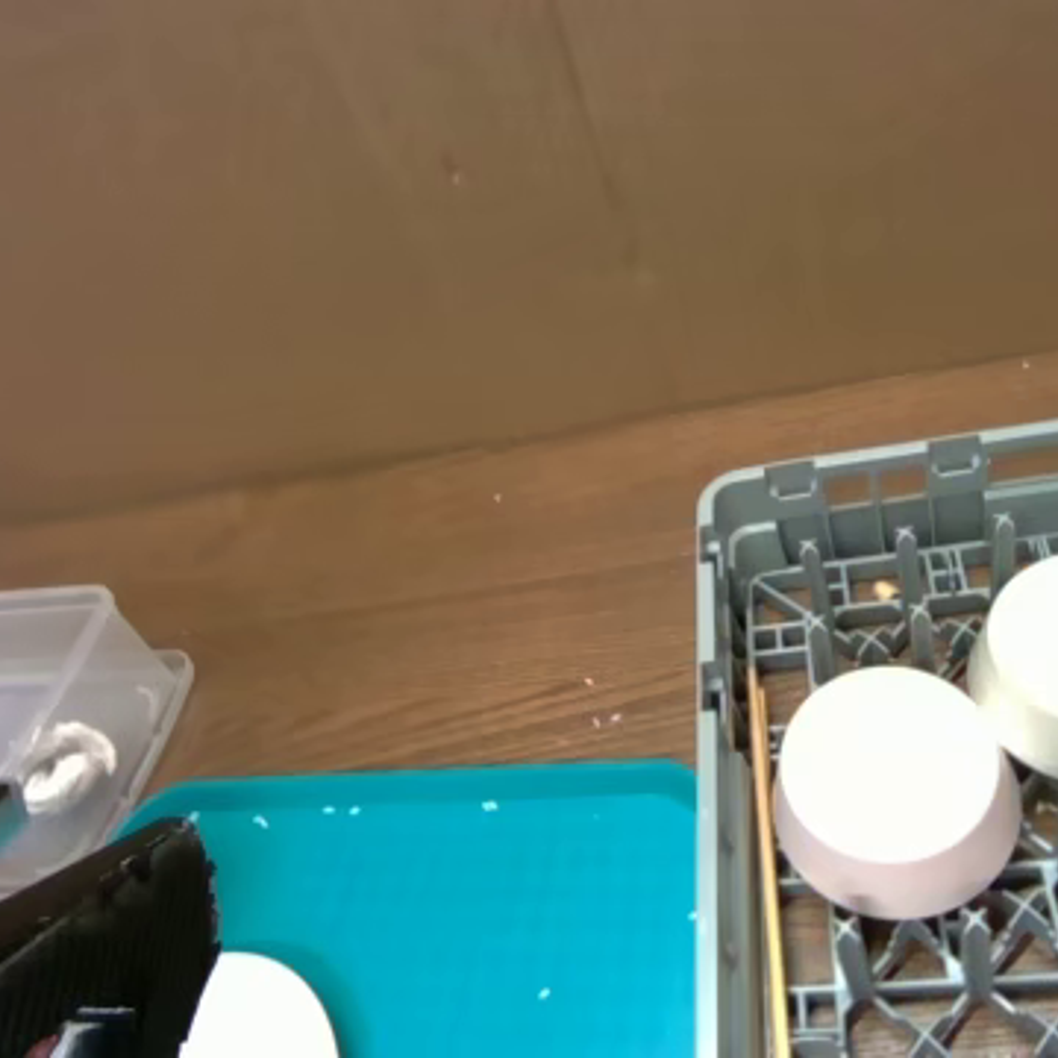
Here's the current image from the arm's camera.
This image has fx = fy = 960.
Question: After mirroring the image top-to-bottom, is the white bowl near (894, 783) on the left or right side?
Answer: right

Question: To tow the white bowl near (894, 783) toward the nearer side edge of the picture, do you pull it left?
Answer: no

